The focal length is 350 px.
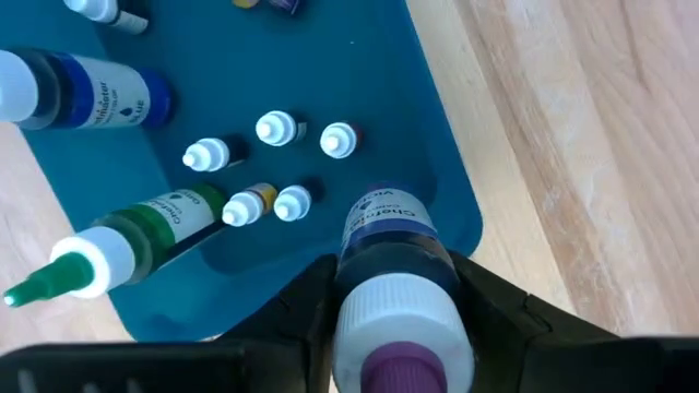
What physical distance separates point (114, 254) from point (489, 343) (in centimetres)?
14.6

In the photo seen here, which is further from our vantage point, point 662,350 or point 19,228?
point 19,228

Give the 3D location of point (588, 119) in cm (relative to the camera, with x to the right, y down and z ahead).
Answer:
(12.8, -4.4, 19.0)

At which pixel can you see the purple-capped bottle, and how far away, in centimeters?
(393, 274), 7.5 centimeters

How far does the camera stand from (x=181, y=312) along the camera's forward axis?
0.207 meters

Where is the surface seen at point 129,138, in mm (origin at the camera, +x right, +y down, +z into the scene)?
(-140, -39, 221)

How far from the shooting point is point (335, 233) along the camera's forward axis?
0.225 meters

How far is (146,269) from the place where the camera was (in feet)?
0.521

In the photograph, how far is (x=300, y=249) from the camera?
231mm

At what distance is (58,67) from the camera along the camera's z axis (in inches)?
5.89

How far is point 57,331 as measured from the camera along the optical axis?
0.909 ft

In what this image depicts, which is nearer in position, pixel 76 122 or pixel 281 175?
pixel 76 122

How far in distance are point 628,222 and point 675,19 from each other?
10.6 centimetres

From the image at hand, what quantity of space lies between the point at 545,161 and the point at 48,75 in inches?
9.54

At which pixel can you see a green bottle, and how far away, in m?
(132, 234), 0.154 m

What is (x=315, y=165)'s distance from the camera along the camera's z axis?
0.714 feet

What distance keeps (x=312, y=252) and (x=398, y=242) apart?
0.504ft

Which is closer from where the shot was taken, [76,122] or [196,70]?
[76,122]

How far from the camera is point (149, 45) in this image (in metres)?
0.216
